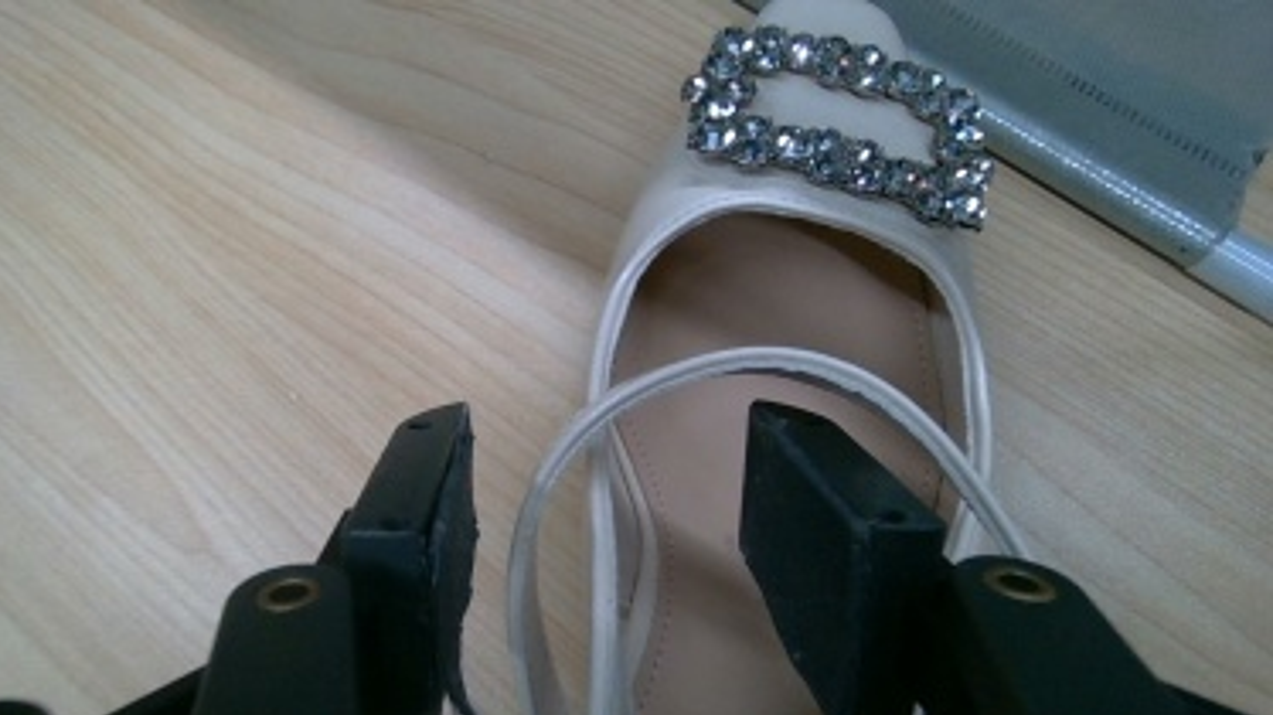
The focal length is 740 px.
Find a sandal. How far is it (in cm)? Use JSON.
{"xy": [787, 257], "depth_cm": 17.3}
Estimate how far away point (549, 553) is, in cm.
16.1
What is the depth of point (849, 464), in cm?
8.2
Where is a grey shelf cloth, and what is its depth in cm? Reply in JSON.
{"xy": [1121, 83], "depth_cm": 17.8}
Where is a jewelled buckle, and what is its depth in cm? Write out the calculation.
Pixel: (941, 188)
Edges: (701, 75), (991, 161)
Size in pixels = √((991 - 701)² + (161 - 75)²) = 302 px
True size ≈ 5.6 cm
Depth = focal length × true size / size in pixels = 740 × 5.6 / 302 = 13.7 cm
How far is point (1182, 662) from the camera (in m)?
0.15
